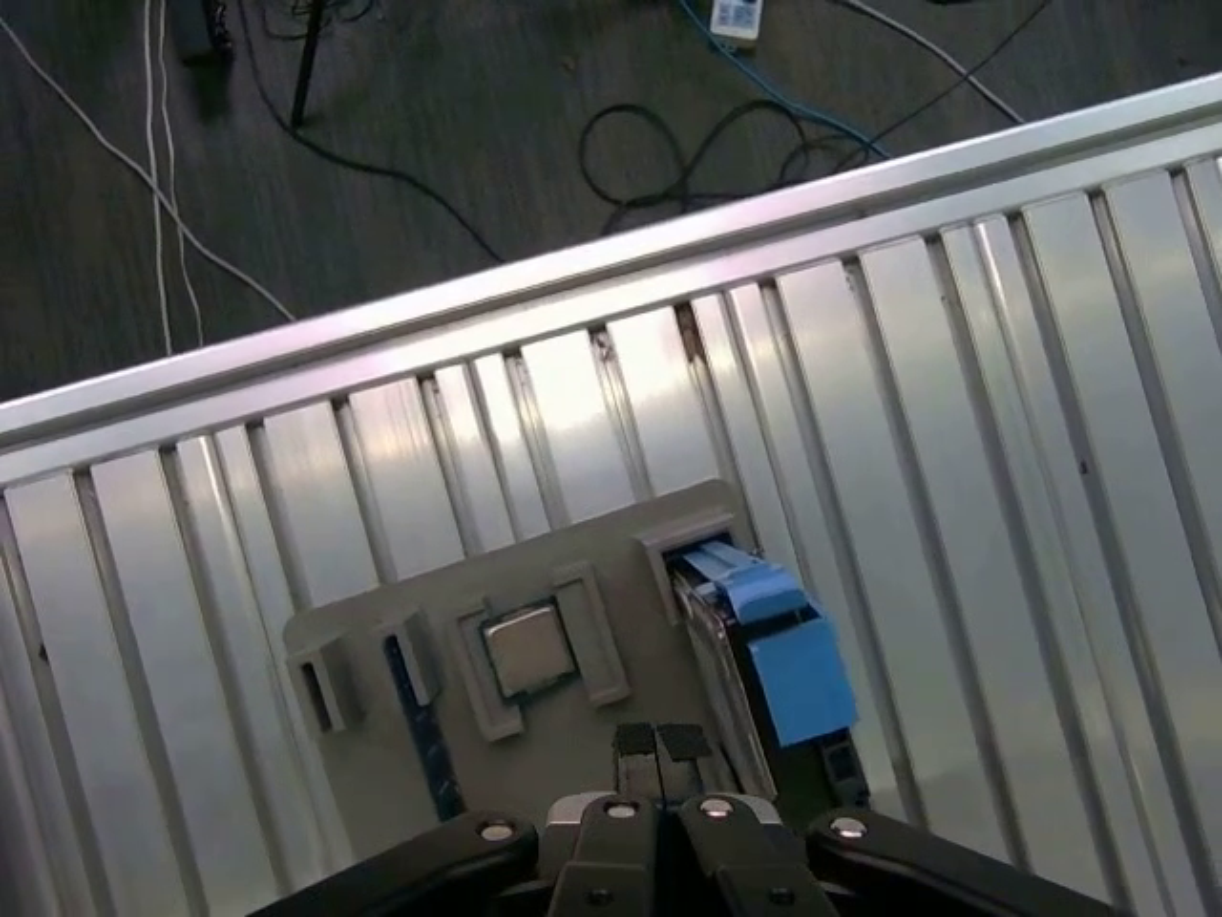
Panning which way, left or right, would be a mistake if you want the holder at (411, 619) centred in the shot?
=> right
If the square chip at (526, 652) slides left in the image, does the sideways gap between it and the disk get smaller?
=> no
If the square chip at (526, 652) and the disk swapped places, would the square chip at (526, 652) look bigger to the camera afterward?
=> yes
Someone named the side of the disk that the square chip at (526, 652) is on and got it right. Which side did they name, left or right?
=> left
